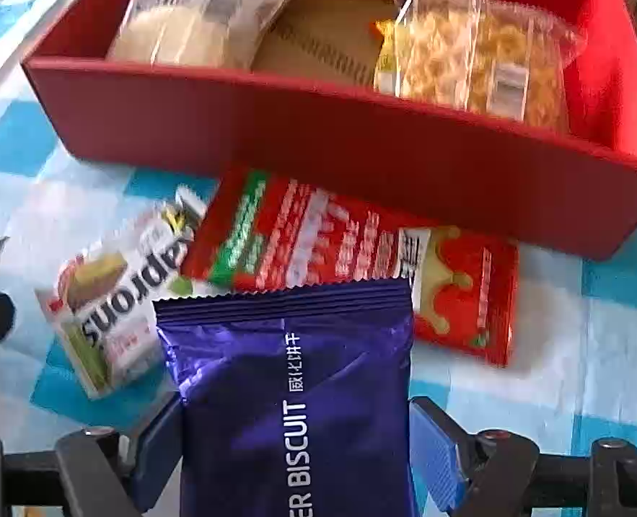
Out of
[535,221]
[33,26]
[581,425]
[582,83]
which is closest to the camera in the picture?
[581,425]

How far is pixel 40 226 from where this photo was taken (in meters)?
0.24

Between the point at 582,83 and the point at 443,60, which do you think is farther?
the point at 582,83

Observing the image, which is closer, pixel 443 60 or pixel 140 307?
pixel 140 307

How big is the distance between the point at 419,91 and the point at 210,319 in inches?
5.71

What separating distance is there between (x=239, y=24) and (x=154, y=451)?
0.674 feet

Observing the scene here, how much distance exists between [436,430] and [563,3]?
0.30m

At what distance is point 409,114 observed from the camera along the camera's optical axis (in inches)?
7.49

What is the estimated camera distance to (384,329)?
0.14 meters

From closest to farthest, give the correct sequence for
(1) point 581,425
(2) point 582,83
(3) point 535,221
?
(1) point 581,425, (3) point 535,221, (2) point 582,83

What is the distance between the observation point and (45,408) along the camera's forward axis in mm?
201

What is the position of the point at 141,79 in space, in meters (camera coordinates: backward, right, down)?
(-0.204, -0.072, -0.074)

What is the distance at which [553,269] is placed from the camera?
0.23m

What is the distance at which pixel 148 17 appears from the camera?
23.8 centimetres

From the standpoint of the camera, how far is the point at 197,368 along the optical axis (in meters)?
0.14

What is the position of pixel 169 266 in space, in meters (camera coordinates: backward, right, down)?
(-0.214, -0.061, 0.003)

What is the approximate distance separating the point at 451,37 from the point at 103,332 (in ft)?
0.66

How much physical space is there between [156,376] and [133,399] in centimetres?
1.3

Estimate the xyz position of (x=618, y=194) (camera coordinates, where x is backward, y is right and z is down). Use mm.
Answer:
(-193, 122, -27)

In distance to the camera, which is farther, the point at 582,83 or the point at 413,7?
the point at 582,83

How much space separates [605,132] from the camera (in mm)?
242

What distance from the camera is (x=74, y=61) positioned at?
0.676 ft

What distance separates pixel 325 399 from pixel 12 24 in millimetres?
378
